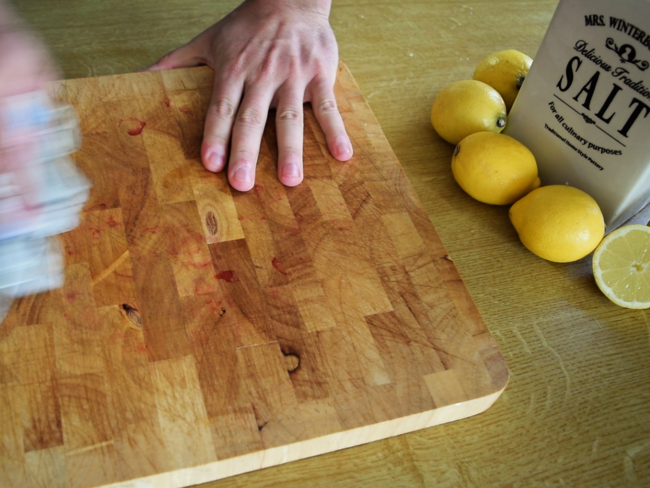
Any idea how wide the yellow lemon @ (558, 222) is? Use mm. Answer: 54 mm.
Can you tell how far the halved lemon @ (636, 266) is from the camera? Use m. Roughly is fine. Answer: 0.63 m.
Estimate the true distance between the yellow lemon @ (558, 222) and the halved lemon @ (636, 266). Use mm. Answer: 63 mm.
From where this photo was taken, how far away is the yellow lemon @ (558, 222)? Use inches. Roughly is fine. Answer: 25 in.
